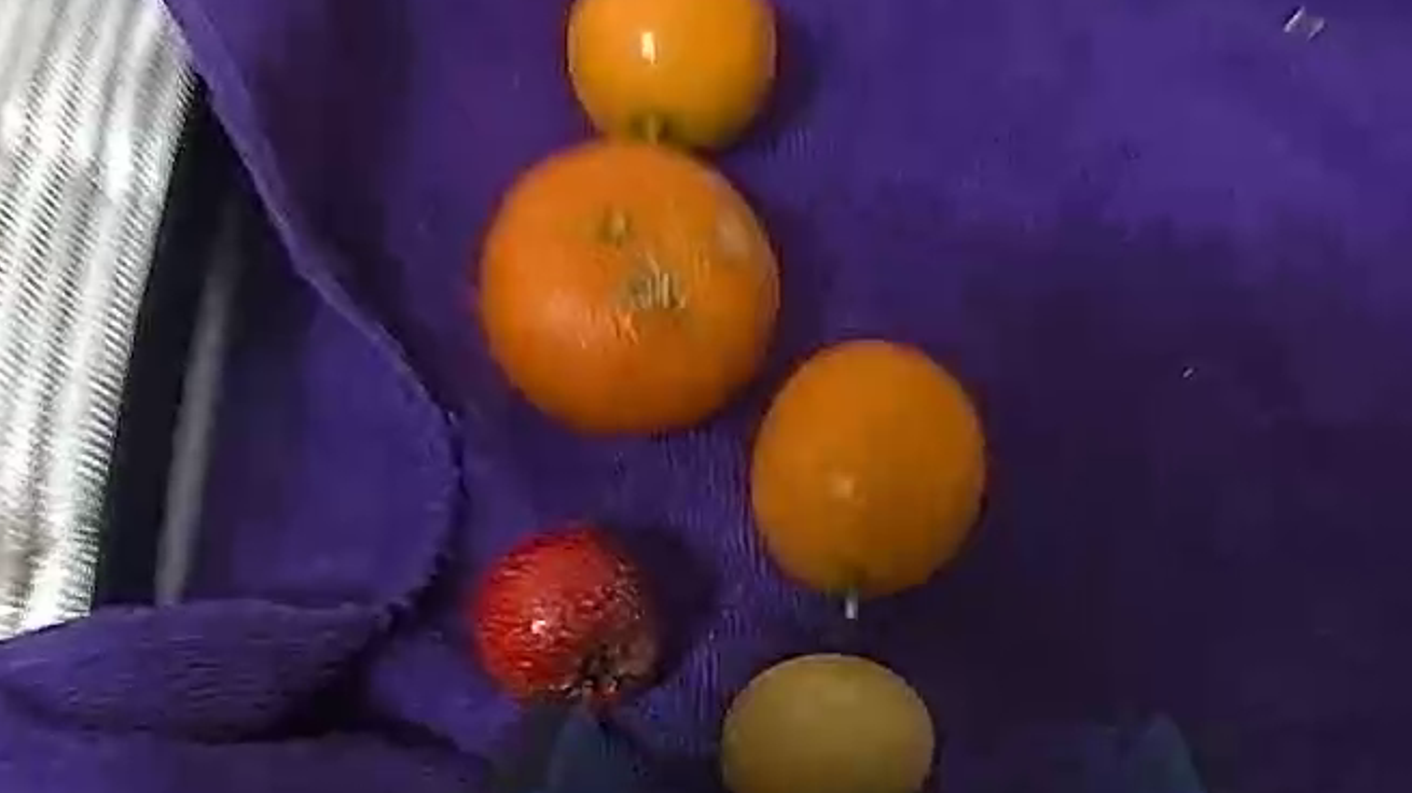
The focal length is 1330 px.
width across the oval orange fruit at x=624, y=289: 3.9 centimetres
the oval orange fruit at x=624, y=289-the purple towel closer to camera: The oval orange fruit
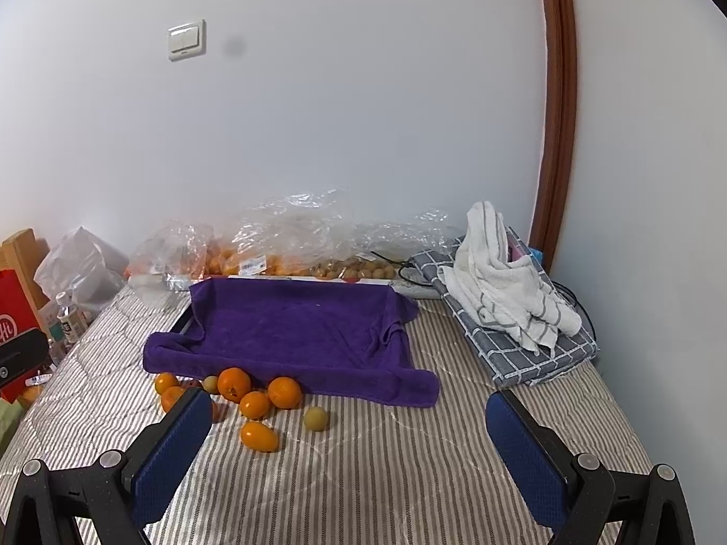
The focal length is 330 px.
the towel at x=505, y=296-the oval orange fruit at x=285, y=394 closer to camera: The oval orange fruit
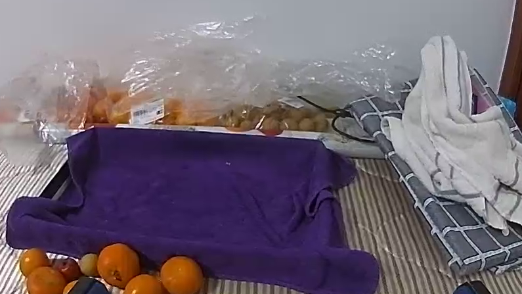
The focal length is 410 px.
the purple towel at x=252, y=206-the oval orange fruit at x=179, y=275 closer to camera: The oval orange fruit
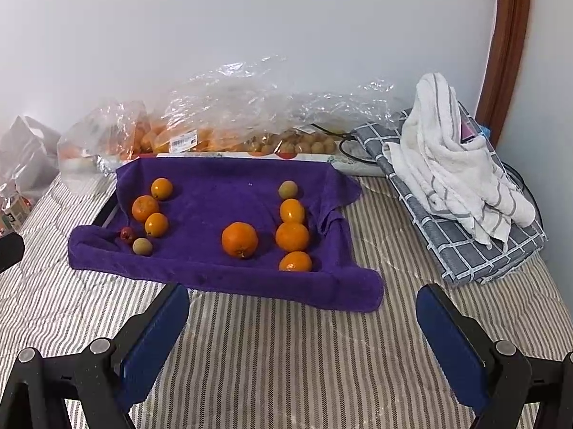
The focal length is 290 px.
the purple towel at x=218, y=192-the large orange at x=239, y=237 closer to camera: The large orange
